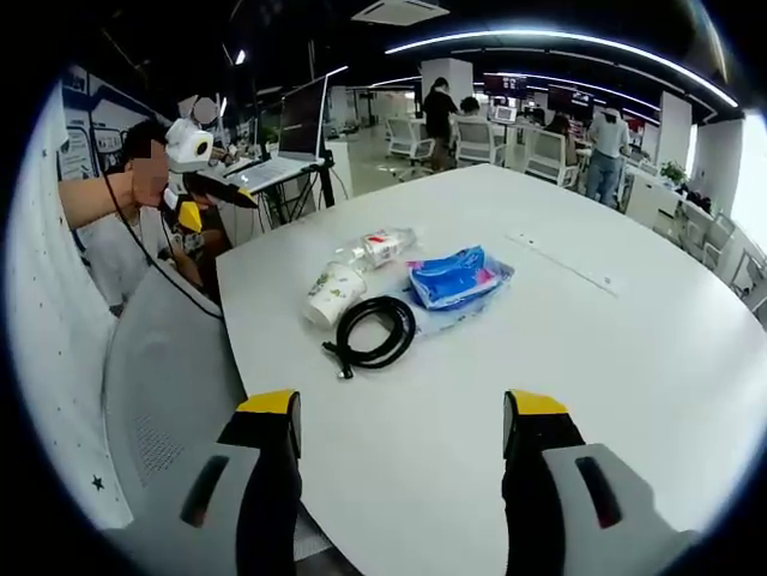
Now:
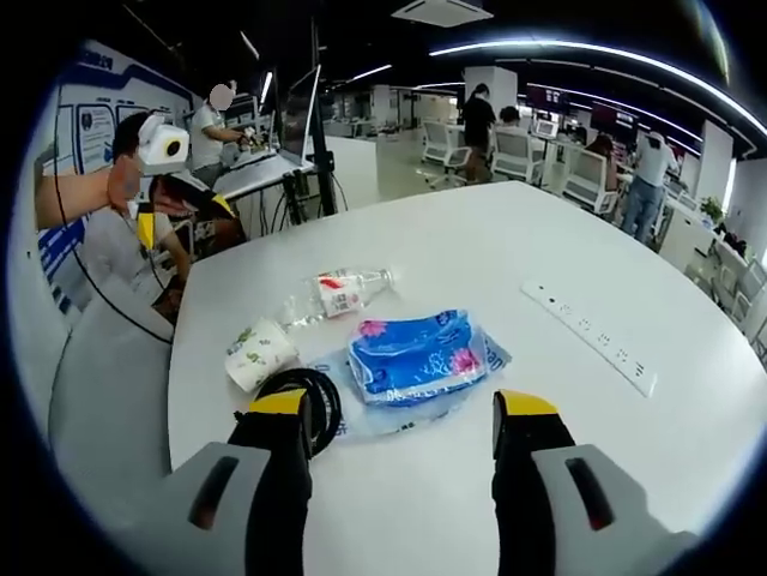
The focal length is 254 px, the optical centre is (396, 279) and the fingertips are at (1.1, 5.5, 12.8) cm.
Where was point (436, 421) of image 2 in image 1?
[478, 314]
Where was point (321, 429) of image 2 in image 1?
[404, 331]
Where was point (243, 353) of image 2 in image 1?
[327, 290]
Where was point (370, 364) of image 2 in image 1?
[426, 283]
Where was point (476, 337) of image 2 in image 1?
[488, 261]
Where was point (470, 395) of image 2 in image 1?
[494, 297]
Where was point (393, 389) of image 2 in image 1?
[444, 297]
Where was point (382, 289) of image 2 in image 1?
[411, 243]
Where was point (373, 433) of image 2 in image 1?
[438, 328]
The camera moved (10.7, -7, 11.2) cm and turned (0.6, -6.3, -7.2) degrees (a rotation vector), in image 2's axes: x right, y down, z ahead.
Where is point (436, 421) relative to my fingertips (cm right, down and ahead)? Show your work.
Match in image 1: (478, 314)
Lens distortion: too large to triangulate
Depth ≈ 22.6 cm
Right of the camera ≈ 4.0 cm
Down from the camera ≈ 14.4 cm
Offset = (right, down, depth) - fingertips = (4.0, 14.4, 22.6) - (1.1, 5.5, 12.8) = (2.9, 8.9, 9.8) cm
Between the fingers? no
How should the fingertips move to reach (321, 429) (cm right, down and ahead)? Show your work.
Match in image 1: (404, 331)
Lens distortion: too large to triangulate
Depth ≈ 20.0 cm
Right of the camera ≈ -7.1 cm
Down from the camera ≈ 14.0 cm
Offset = (right, down, depth) - fingertips = (-7.1, 14.0, 20.0) - (1.1, 5.5, 12.8) = (-8.2, 8.5, 7.2) cm
Between the fingers? no
